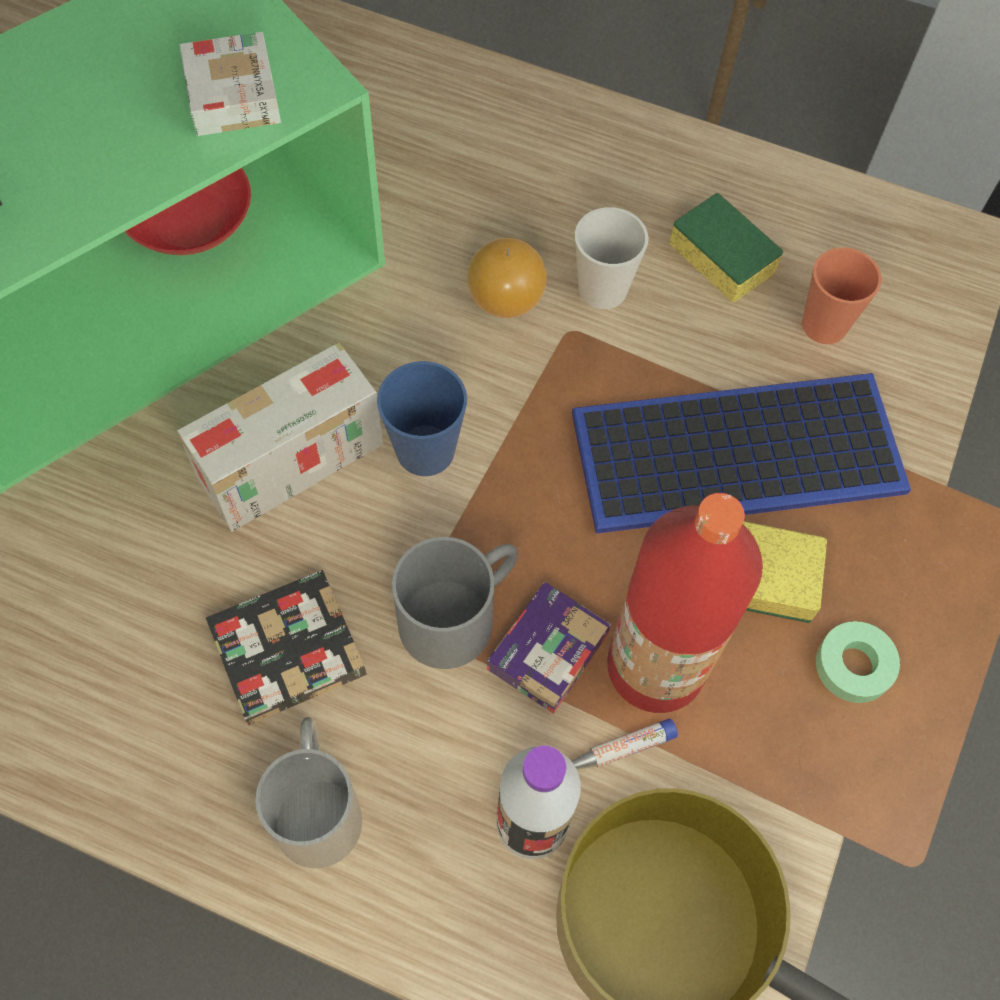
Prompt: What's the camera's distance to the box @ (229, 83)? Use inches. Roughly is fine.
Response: 40 inches, roughly.

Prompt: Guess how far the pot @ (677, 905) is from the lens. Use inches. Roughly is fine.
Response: Approximately 39 inches.

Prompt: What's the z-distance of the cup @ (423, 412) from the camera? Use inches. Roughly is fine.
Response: Looks like 46 inches.

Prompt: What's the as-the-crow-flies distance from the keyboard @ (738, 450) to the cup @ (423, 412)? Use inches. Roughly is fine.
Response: roughly 12 inches

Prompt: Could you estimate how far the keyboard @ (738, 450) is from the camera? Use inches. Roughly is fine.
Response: Maybe 46 inches.

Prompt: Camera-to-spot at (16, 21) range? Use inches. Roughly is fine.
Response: I'd say 56 inches.

